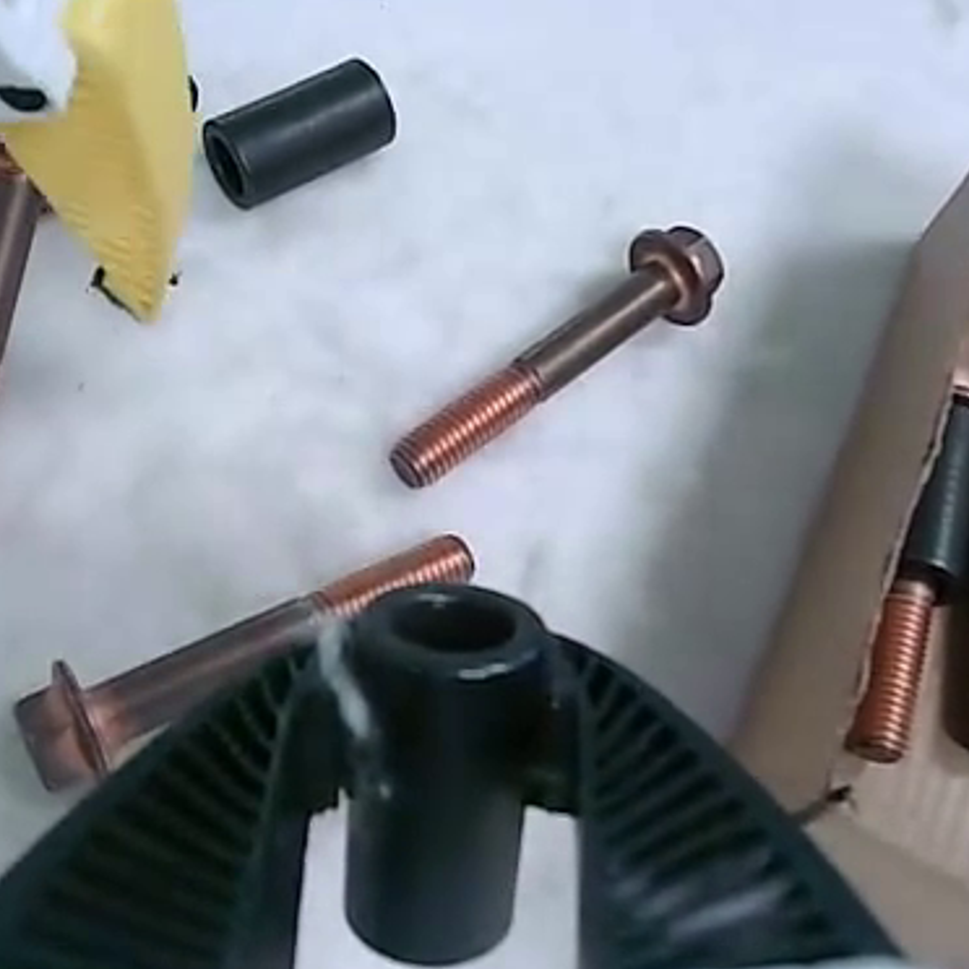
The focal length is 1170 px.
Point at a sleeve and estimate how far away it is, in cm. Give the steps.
Position in the image: (441, 777)
Endpoints: (431, 584), (474, 957)
Span in pixels = sqrt((474 - 431)**2 + (957 - 584)**2) = 375 px
Physical span ~ 4.1 cm
Distance from the camera = focal length * physical span / span in pixels = 1170 * 4.1 / 375 = 12.8 cm
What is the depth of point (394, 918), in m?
0.126
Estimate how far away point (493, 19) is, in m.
0.271
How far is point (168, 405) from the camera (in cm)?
21.0
